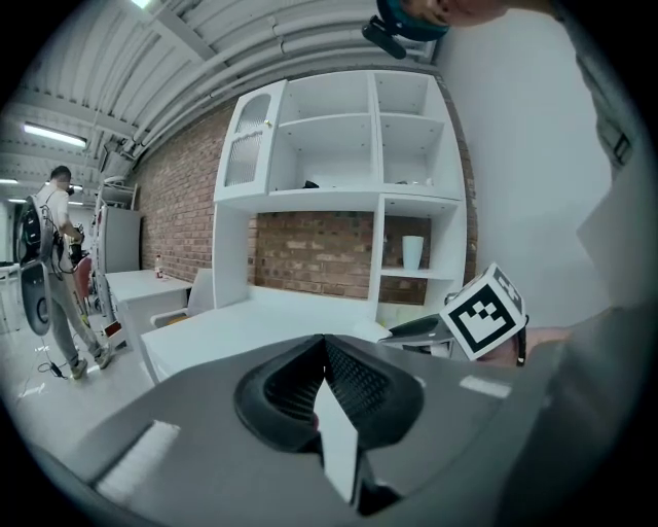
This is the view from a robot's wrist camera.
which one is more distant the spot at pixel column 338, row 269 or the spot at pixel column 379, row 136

Probably the spot at pixel column 338, row 269.

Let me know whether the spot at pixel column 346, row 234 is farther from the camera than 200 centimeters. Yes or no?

no

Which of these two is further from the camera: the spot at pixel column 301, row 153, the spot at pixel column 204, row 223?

The spot at pixel column 204, row 223 is more distant.

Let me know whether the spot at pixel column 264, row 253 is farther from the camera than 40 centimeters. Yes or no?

yes

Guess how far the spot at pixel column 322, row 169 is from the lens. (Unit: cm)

Maybe 73.7 centimeters.

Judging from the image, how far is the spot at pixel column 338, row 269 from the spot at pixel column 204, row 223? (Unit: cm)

Close to 111.5 centimeters.

